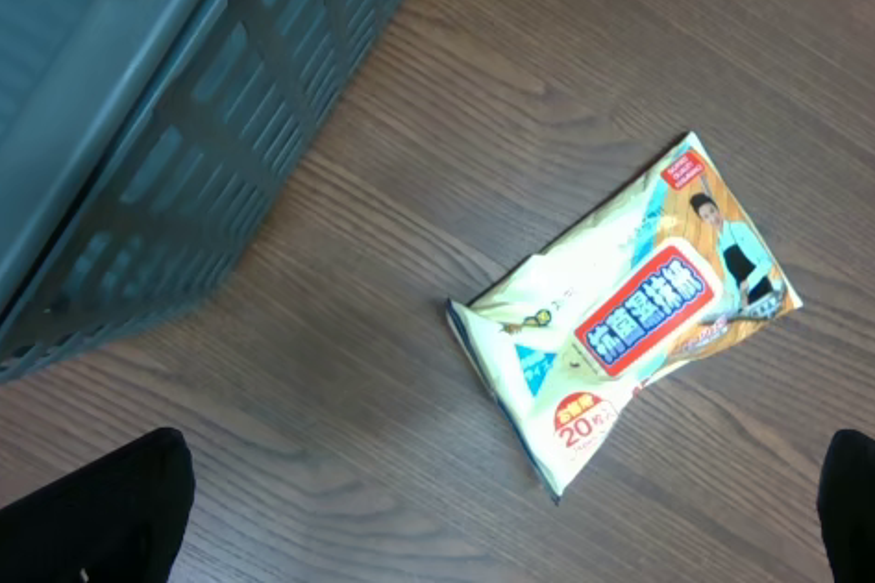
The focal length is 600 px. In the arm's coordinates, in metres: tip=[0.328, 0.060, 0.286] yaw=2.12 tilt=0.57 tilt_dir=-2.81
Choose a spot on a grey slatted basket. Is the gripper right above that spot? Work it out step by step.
Grey slatted basket: pixel (121, 86)
Where the gripper would land: (427, 350)
Gap right in the image ≈ -0.078 m
Gap up in the image ≈ 0.072 m
Image right, in the arm's axes = (cos(yaw), sin(yaw)) = (cos(2.12), sin(2.12)) = (-0.522, 0.853)
Image up, in the arm's axes = (-sin(yaw), cos(yaw)) = (-0.853, -0.522)
Move = gap right * image right + gap up * image up = -0.078 * (-0.522, 0.853) + 0.072 * (-0.853, -0.522) = (-0.021, -0.104) m
New position = tip + move = (0.328, 0.060) + (-0.021, -0.104) = (0.307, -0.044) m
Length of the move = sqrt((-0.021)^2 + (-0.104)^2) = 0.106 m
Lined up (within 0.02 m)? 0.106 >= 0.02, so no
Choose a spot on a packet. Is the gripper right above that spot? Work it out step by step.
Packet: pixel (655, 285)
Where the gripper would land: (427, 350)
Gap right in the image ≈ 0.136 m
Gap up in the image ≈ 0.042 m
Image right, in the arm's axes = (cos(yaw), sin(yaw)) = (cos(2.12), sin(2.12)) = (-0.522, 0.853)
Image up, in the arm's axes = (-sin(yaw), cos(yaw)) = (-0.853, -0.522)
Move = gap right * image right + gap up * image up = 0.136 * (-0.522, 0.853) + 0.042 * (-0.853, -0.522) = (-0.107, 0.094) m
New position = tip + move = (0.328, 0.060) + (-0.107, 0.094) = (0.221, 0.154) m
Length of the move = sqrt((-0.107)^2 + 0.094^2) = 0.142 m
Lined up (within 0.02 m)? 0.142 >= 0.02, so no
